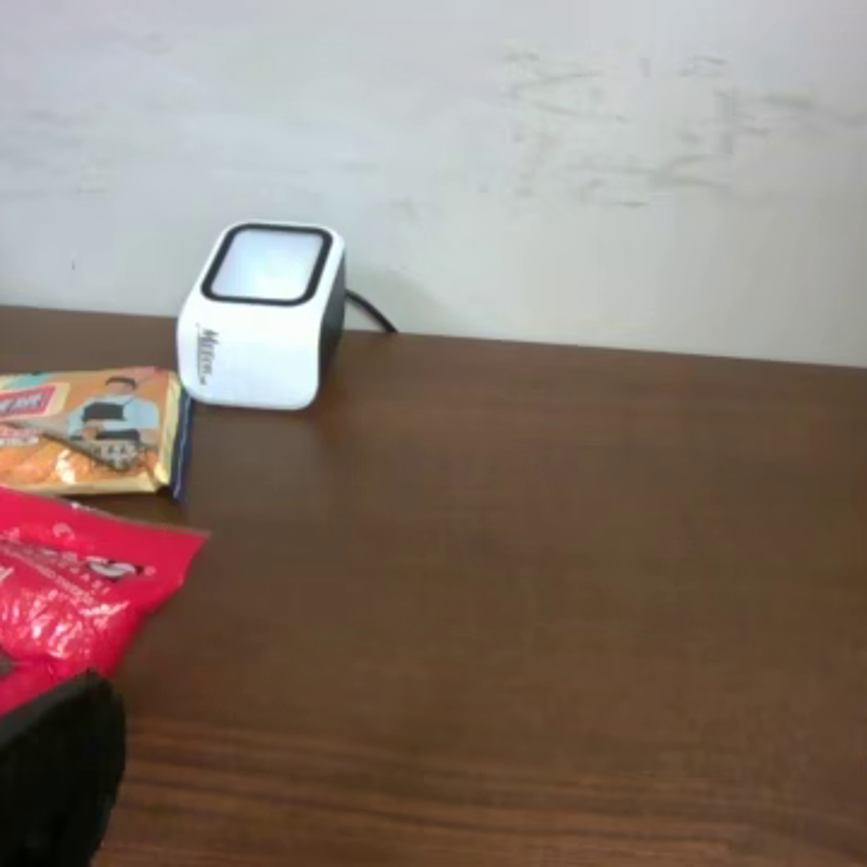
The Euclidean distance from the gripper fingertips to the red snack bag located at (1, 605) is 25.6 cm.
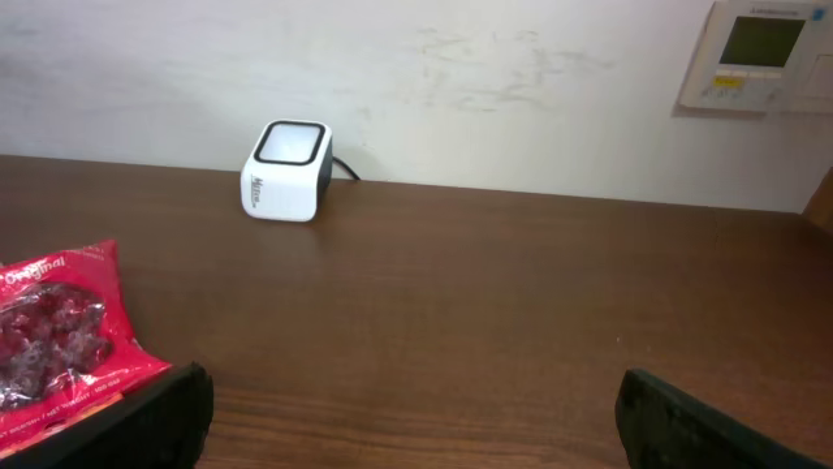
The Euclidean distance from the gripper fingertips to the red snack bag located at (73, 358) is 26.4 cm.
